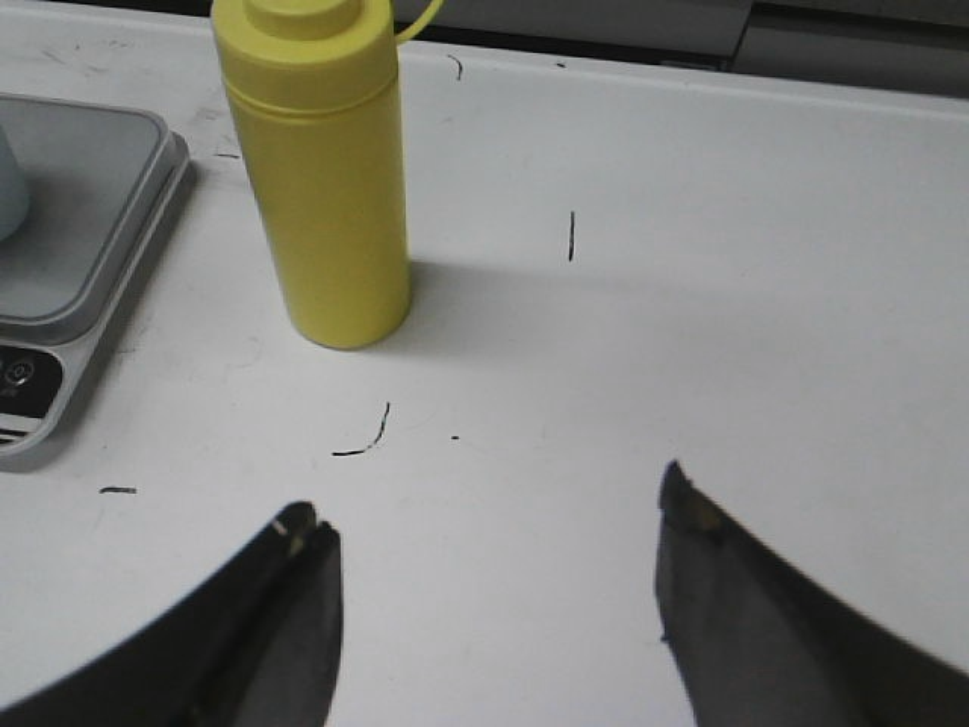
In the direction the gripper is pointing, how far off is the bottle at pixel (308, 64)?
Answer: Around 0.162 m to go.
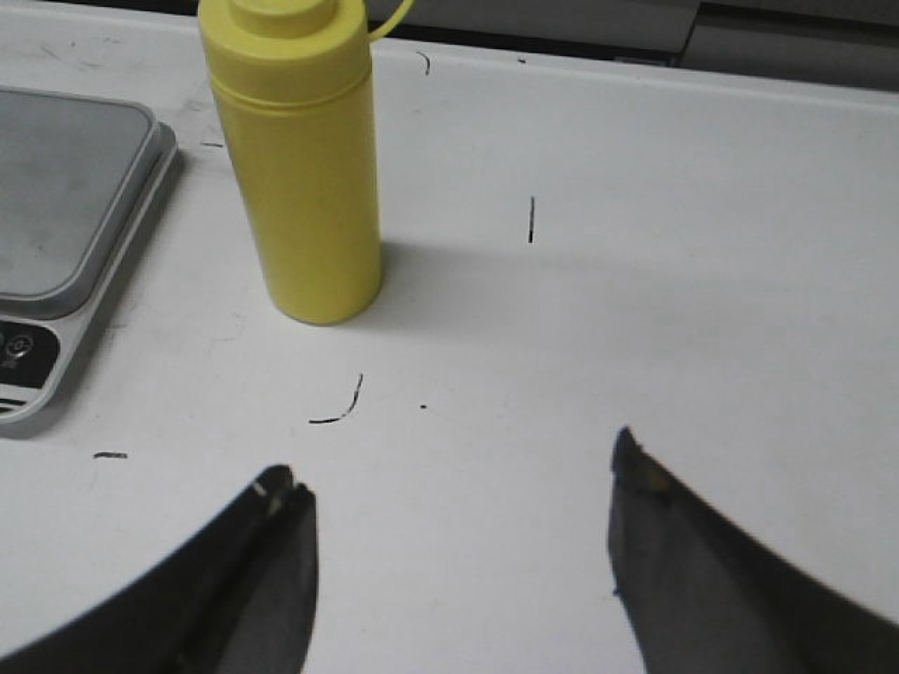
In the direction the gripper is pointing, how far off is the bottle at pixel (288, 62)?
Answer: Around 0.162 m to go.
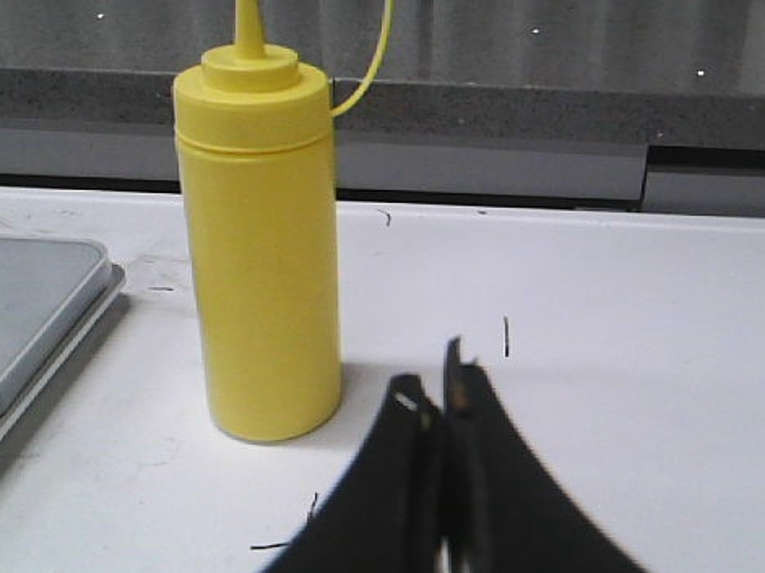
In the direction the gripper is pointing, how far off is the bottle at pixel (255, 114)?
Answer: Around 0.196 m to go.
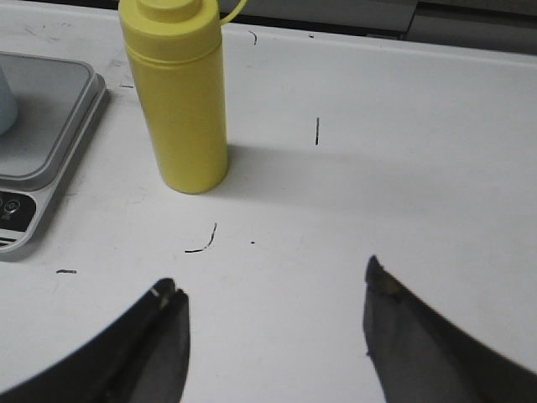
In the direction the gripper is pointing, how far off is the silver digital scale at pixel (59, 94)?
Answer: Around 0.291 m to go.
